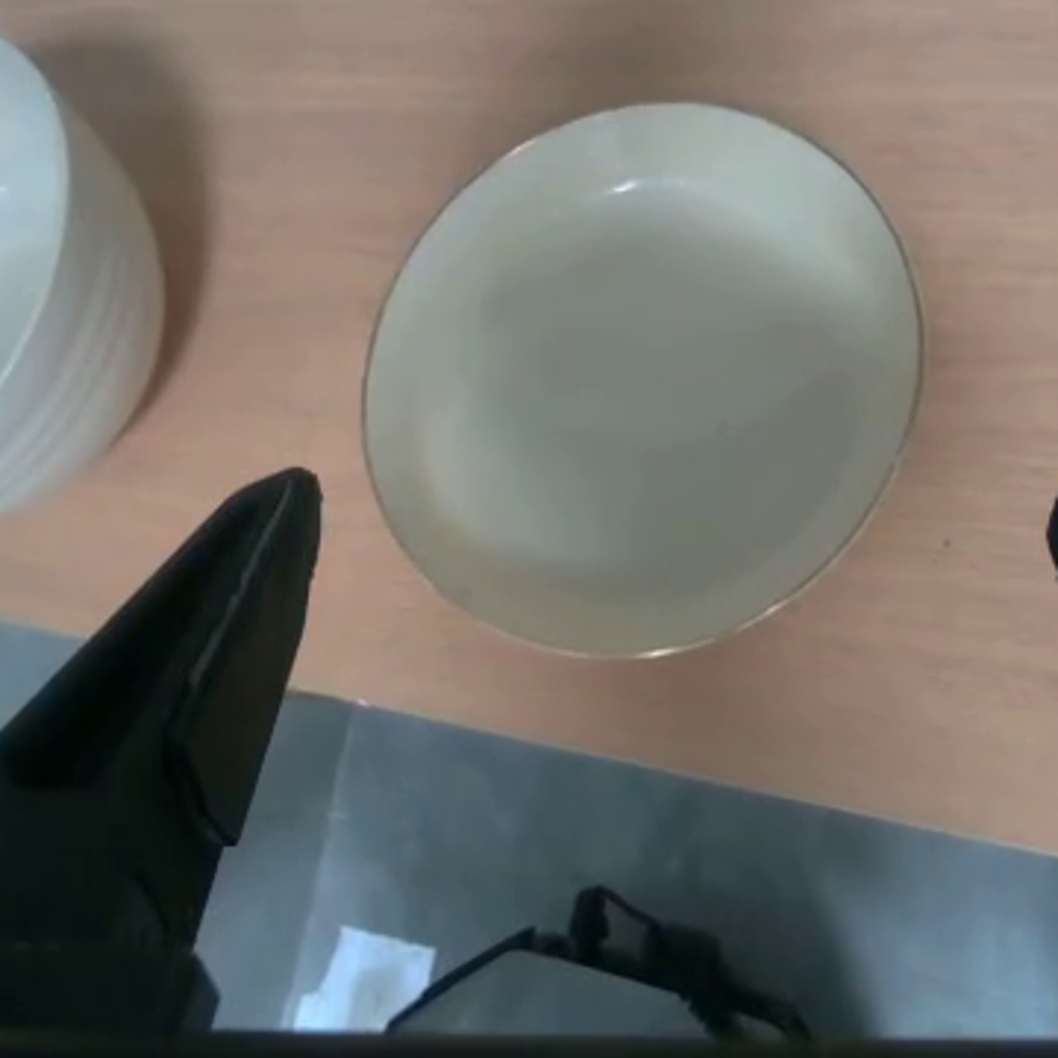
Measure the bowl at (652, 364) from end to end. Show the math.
Actual size ≈ 15.1 cm
Edge pixels: (483, 618), (803, 138)
Size in the image = √((803 - 483)² + (618 - 138)²) = 577 px
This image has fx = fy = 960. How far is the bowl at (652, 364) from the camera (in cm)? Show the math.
Distance from the camera = focal length · actual size / size in the image = 960 · 15.1 / 577 = 25.1 cm
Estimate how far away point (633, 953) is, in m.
0.921
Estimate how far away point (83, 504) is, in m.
0.344
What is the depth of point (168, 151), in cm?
35.6
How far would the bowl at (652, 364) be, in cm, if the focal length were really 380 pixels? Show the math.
Distance from the camera = focal length · actual size / size in the image = 380 · 15.1 / 577 = 9.9 cm
